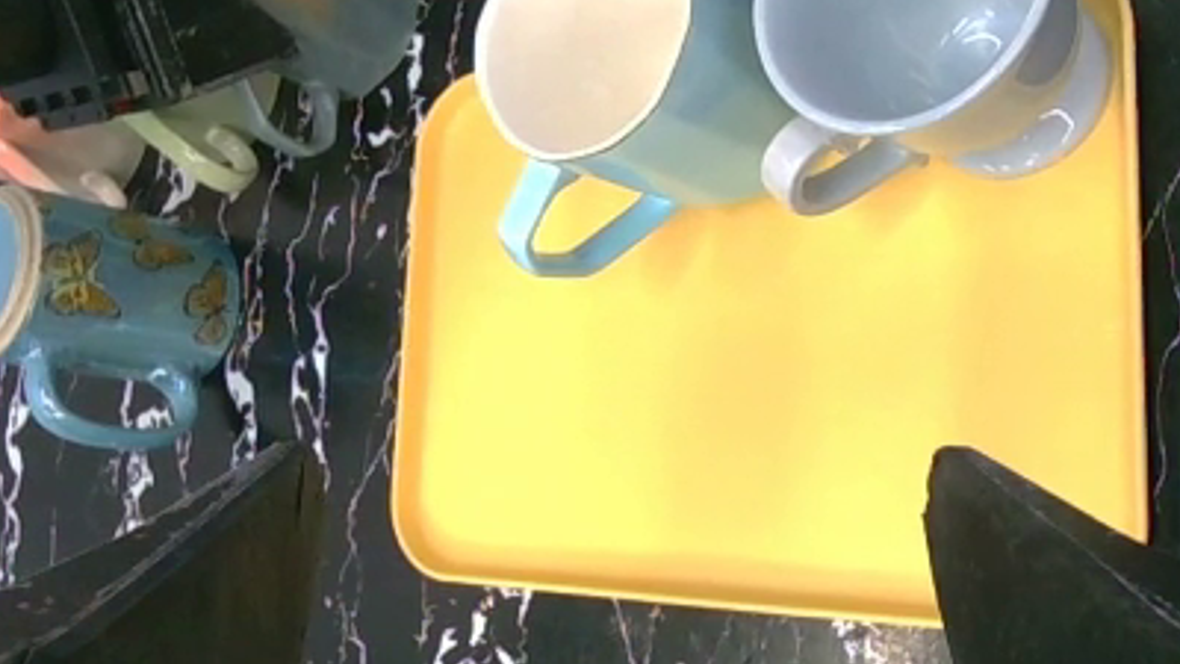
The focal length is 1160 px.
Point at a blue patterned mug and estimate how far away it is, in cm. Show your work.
Position in the image: (63, 287)
Edges: (51, 429), (117, 214)
Size in the image = sqrt((117 - 51)**2 + (429 - 214)**2) = 225 px
True size ~ 10.7 cm
Depth = focal length * true size / size in the image = 1160 * 10.7 / 225 = 55.2 cm
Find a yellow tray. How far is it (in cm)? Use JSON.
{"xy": [712, 420], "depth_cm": 43.0}
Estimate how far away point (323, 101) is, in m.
0.57
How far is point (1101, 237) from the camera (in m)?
0.36
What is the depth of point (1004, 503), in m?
0.12
